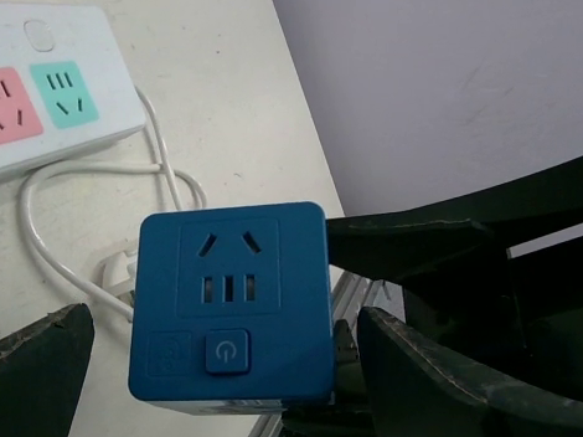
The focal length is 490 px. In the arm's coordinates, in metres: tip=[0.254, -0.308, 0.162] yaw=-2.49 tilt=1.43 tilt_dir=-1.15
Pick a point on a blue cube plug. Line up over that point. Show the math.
Blue cube plug: pixel (233, 307)
Spot straight below the gripper: (222, 316)
Error right in the picture: about -0.006 m (as if seen from straight overhead; perspective puts the point's pixel right of the landing spot)
Error up in the picture: about 0.000 m
Picture right, in the arm's axes = (cos(yaw), sin(yaw)) = (cos(-2.49), sin(-2.49)) = (-0.795, -0.606)
Picture up, in the arm's axes = (-sin(yaw), cos(yaw)) = (0.606, -0.795)
Move = error right * picture right + error up * picture up = -0.006 * (-0.795, -0.606) + 0.000 * (0.606, -0.795) = (0.005, 0.004) m
Goal = tip + move = (0.254, -0.308) + (0.005, 0.004) = (0.259, -0.304) m
Distance to move = sqrt(0.005^2 + 0.004^2) = 0.006 m
Lined up before moving (within 0.02 m)? 0.006 < 0.02, so yes
